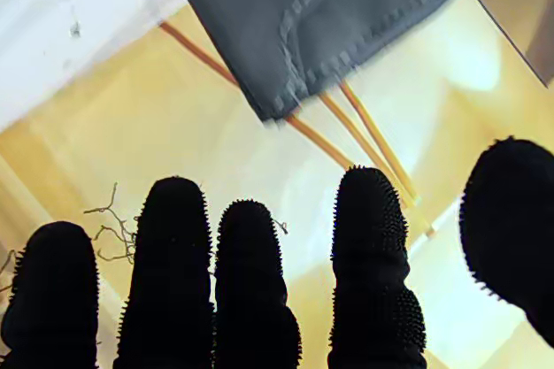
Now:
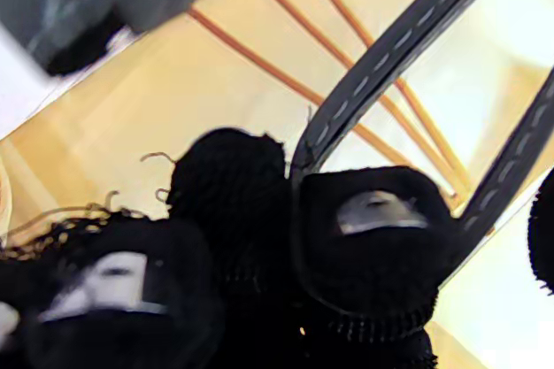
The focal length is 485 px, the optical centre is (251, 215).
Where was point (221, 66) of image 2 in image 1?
[196, 80]
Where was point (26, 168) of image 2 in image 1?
[9, 172]
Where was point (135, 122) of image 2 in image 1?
[116, 130]
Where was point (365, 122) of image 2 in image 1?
[325, 136]
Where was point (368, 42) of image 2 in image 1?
hidden
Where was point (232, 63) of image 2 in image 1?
[205, 78]
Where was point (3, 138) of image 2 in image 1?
out of view
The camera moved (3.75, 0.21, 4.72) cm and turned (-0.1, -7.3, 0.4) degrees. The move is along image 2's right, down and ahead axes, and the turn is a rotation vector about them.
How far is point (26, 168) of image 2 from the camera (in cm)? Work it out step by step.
Match in image 1: (9, 172)
Lens distortion: small
With the camera's turn undone = (9, 172) rotated by (0.1, 7.3, -0.4) degrees = (82, 175)
Shift in x = 82 - 26 = 56 px
Pixels from centre = 82 - 251 = -169 px
Depth = (focal length · move right - pixels from centre · move ahead) / shift = (485 · 3.75 - (-169) · 4.72) / 56 = (1818.75 - (-797.68)) / 56 = 2616.43 / 56 = 46.7 cm
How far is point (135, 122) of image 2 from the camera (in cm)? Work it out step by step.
Match in image 1: (116, 130)
Lens distortion: small
With the camera's turn undone = (116, 130) rotated by (0.1, 7.3, -0.4) degrees = (180, 132)
Shift in x = 180 - 135 = 45 px
Pixels from centre = 180 - 251 = -71 px
Depth = (focal length · move right - pixels from centre · move ahead) / shift = (485 · 3.75 - (-71) · 4.72) / 45 = (1818.75 - (-335.12)) / 45 = 2153.87 / 45 = 47.9 cm
